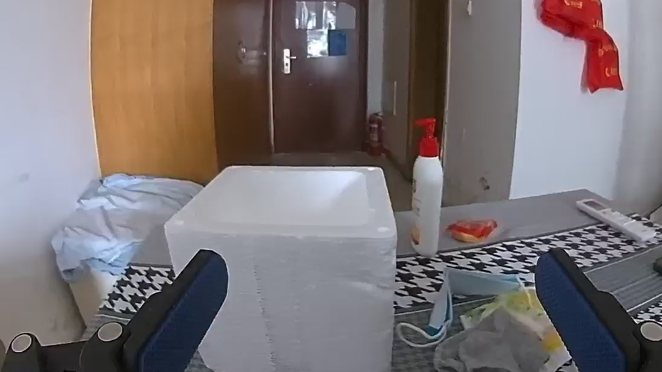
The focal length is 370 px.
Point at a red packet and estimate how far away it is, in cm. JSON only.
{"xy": [473, 229], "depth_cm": 57.5}
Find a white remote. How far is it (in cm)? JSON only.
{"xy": [616, 220], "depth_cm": 57.9}
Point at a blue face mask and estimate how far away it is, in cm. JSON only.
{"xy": [472, 281], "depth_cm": 41.0}
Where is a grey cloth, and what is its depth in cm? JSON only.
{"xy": [493, 348], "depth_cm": 30.0}
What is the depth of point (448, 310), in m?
0.367
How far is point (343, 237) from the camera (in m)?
0.255
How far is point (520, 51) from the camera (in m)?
1.501
